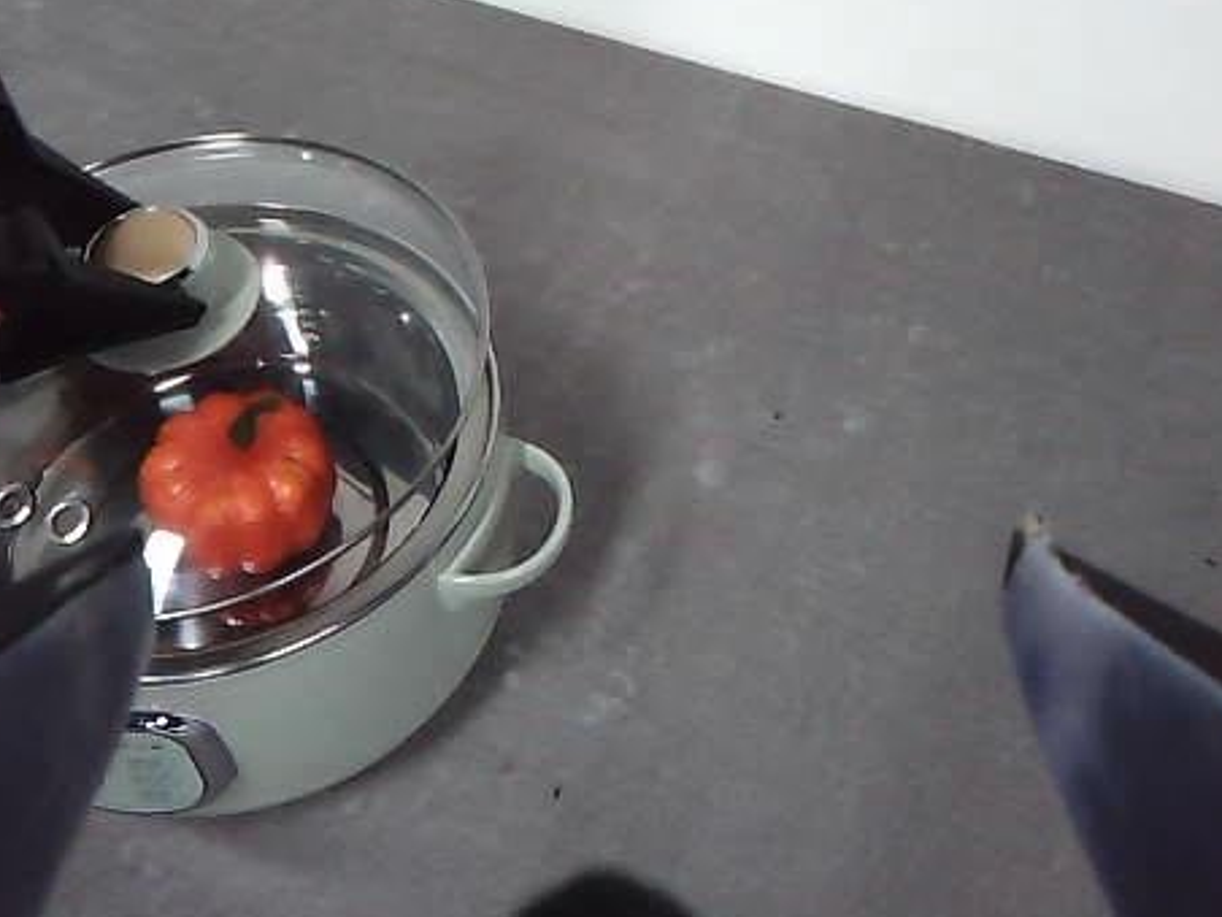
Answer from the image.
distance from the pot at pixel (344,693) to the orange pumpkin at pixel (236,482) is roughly 10.0 centimeters
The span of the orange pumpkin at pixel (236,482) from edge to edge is 7.4 centimeters.
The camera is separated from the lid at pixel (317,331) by 57.4 centimeters.
